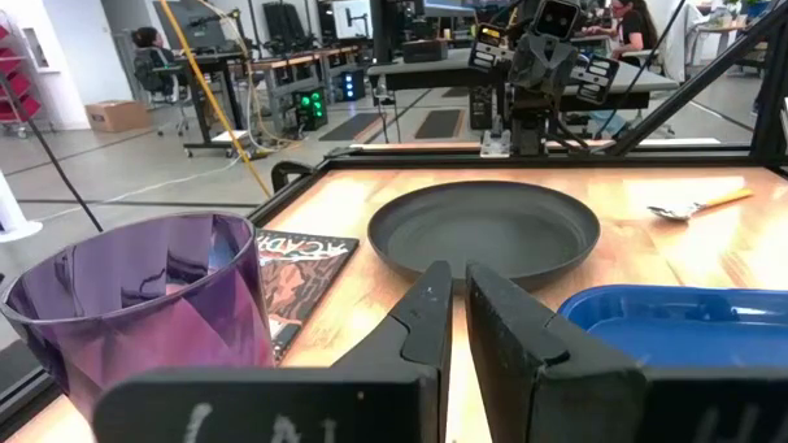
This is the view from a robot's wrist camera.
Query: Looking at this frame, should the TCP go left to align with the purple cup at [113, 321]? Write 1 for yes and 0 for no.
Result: 1
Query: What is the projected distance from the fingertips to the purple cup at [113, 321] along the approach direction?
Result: 2.7 cm
